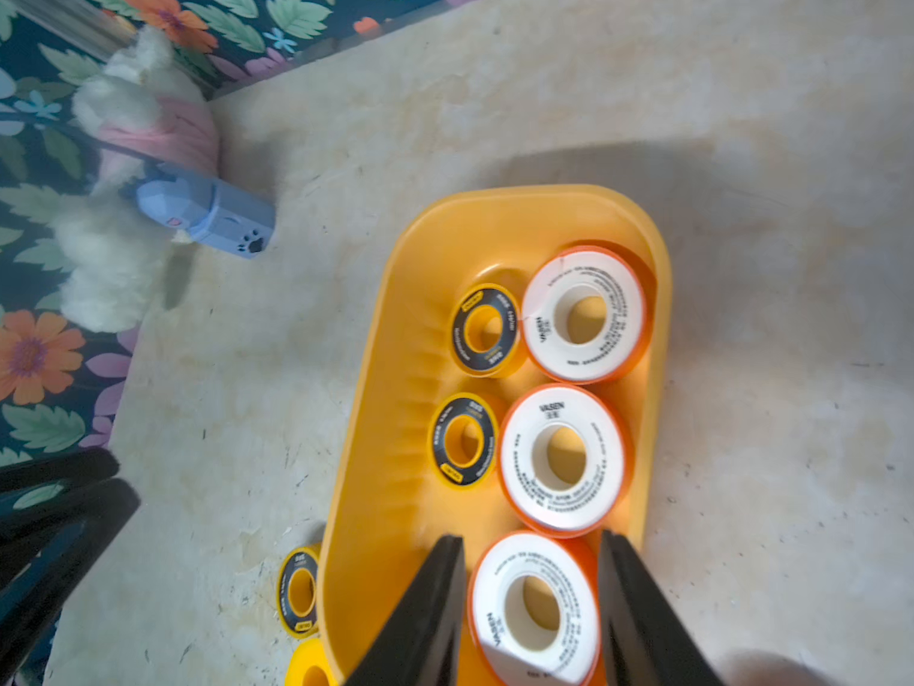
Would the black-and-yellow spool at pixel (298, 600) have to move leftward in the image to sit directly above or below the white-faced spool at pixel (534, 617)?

no

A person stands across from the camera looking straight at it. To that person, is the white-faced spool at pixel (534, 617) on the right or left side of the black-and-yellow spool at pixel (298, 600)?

left

